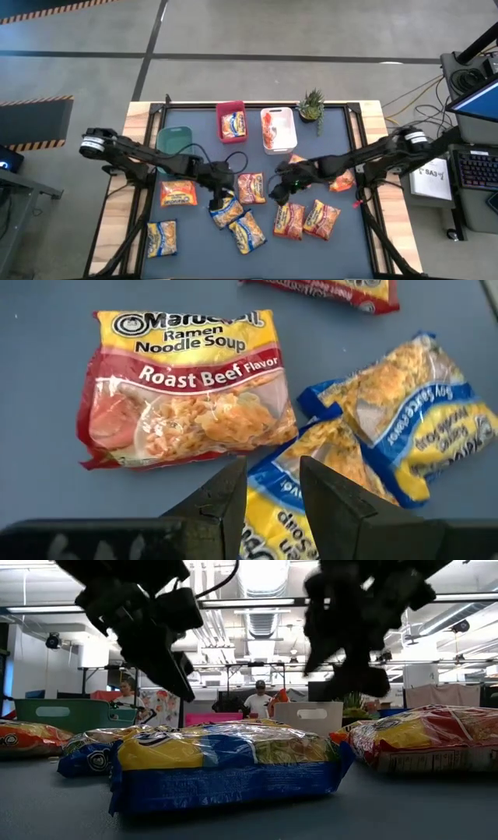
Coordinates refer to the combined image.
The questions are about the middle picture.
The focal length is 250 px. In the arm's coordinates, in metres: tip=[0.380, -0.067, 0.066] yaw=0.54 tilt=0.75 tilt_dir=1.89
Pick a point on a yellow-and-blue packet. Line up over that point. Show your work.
Yellow-and-blue packet: pixel (283, 505)
Going straight down, the gripper lands at: (256, 478)
Error right in the image ≈ 0.015 m
Error up in the image ≈ -0.015 m
Image right, in the arm's axes = (cos(yaw), sin(yaw)) = (cos(0.54), sin(0.54)) = (0.858, 0.514)
Image up, in the arm's axes = (-sin(yaw), cos(yaw)) = (-0.514, 0.858)
Move = error right × image right + error up × image up = 0.015 × (0.858, 0.514) + (-0.015) × (-0.514, 0.858) = (0.021, -0.005) m
New position = tip + move = (0.380, -0.067) + (0.021, -0.005) = (0.401, -0.072) m
Length of the move = √(0.021² + (-0.005)²) = 0.022 m
Already lined up (within 0.02 m)? 0.022 ≥ 0.02, so no
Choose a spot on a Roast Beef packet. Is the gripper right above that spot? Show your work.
Roast Beef packet: pixel (183, 385)
Going straight down, the gripper lands at: (256, 478)
Error right in the image ≈ -0.044 m
Error up in the image ≈ 0.049 m
Image right, in the arm's axes = (cos(yaw), sin(yaw)) = (cos(0.54), sin(0.54)) = (0.858, 0.514)
Image up, in the arm's axes = (-sin(yaw), cos(yaw)) = (-0.514, 0.858)
Move = error right × image right + error up × image up = -0.044 × (0.858, 0.514) + 0.049 × (-0.514, 0.858) = (-0.063, 0.019) m
New position = tip + move = (0.380, -0.067) + (-0.063, 0.019) = (0.317, -0.048) m
Length of the move = √((-0.063)² + 0.019²) = 0.066 m
Lined up (within 0.02 m)? 0.066 ≥ 0.02, so no
